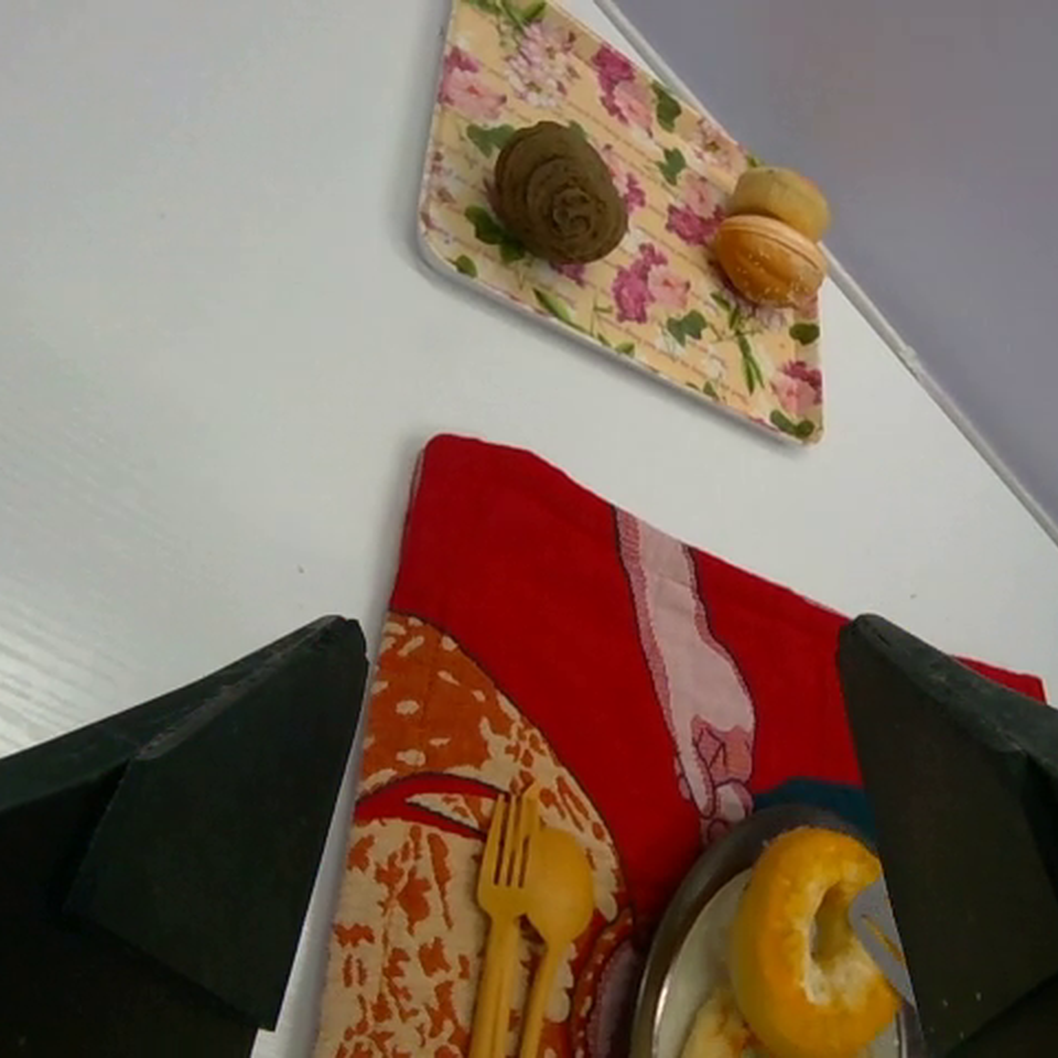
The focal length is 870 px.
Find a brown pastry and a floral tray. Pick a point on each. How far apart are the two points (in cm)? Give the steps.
Brown pastry: at (558, 195), depth ≈ 40.6 cm
Floral tray: at (651, 298), depth ≈ 50.6 cm
Difference in the image plane ≈ 5.0 cm
Depth difference = 50.6 - 40.6 = 10.0 cm
Distance = √(difference in the image plane² + depth difference²) = √(5.0² + 10.0²) = 11.2 cm
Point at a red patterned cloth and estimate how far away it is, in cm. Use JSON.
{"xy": [519, 576], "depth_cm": 38.4}
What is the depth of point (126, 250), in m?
0.318
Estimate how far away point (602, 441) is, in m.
0.453
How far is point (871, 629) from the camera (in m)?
0.137
